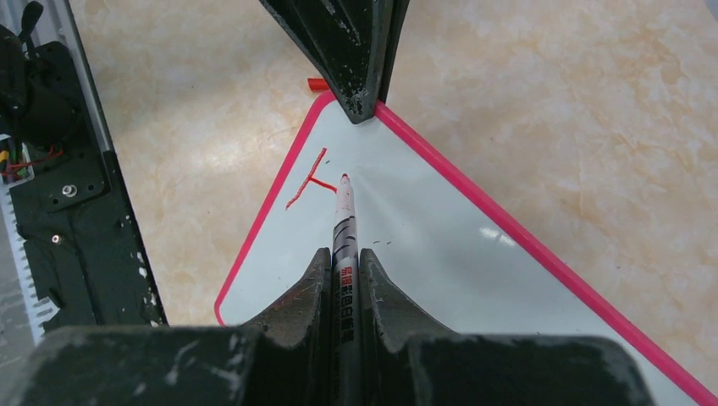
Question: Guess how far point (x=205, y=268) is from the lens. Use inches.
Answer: around 15.3in

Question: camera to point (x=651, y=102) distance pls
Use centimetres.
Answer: around 40.9cm

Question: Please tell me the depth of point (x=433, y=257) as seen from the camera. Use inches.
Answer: around 7.7in

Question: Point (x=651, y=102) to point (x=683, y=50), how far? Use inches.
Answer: around 3.1in

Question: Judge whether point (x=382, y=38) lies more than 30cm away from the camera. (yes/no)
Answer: no

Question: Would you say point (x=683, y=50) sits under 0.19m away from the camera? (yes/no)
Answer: no

